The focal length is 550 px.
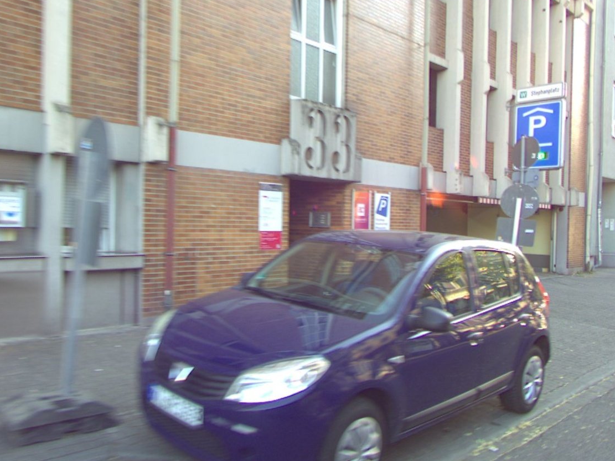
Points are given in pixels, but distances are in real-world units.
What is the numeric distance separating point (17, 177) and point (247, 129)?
345 cm

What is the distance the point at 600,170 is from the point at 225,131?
1642cm

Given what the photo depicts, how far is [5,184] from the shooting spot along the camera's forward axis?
5.50m

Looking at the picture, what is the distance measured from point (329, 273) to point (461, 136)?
28.5 ft

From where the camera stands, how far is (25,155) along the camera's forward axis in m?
5.95

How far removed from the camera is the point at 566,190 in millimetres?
17910

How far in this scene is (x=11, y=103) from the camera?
5.64m

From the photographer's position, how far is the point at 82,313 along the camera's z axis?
6.35m

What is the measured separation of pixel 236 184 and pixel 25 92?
319 centimetres

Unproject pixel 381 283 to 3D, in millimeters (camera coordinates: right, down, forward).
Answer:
(639, 455, 5122)

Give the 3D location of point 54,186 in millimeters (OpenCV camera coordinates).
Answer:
(-2863, -480, 5865)

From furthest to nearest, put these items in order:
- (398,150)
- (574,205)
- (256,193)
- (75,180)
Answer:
(574,205) > (398,150) > (256,193) > (75,180)

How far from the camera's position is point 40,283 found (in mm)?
5954

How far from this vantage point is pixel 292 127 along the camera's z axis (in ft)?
29.1

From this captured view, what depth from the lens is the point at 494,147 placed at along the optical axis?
1498 centimetres

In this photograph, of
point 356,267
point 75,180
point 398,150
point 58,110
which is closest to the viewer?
point 356,267

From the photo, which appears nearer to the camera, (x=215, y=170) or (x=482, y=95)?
(x=215, y=170)

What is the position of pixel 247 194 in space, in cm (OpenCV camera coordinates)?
(-91, -52, 817)

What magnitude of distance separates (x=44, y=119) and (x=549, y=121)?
1223 cm

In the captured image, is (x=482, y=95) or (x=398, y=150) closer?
(x=398, y=150)

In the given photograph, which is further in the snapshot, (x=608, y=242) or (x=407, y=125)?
(x=608, y=242)

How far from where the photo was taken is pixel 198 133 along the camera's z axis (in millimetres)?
7467

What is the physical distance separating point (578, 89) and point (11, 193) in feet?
59.6
